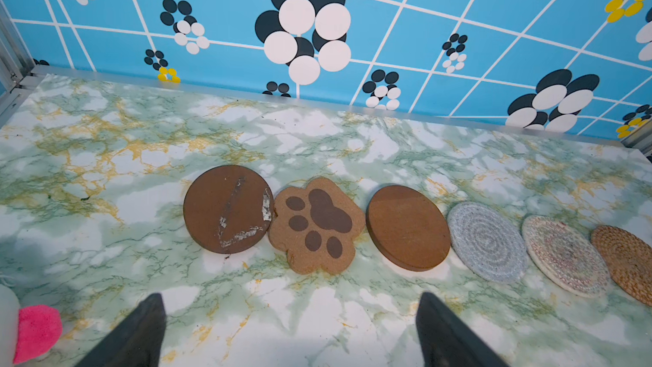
Q1. How far across, left or right, is the scratched brown disc near (x=229, y=200) from the jaws? Reply in plain English.
A1. Approximately 2.8 inches left.

Q2. How far across, left or right, is the paw near (x=318, y=223) from the jaws? Reply in plain English.
A2. Approximately 1.7 inches right.

Q3. Advance the TCP 5 inches along its approach direction: would it remain short of the scratched brown disc near (x=229, y=200)?
A3. yes

Q4. How far in front of the tool tip does the paw near (x=318, y=223) sit along the gripper's axis, ignoring sideways offset? Reply in plain English.
A4. Something like 8.9 inches.

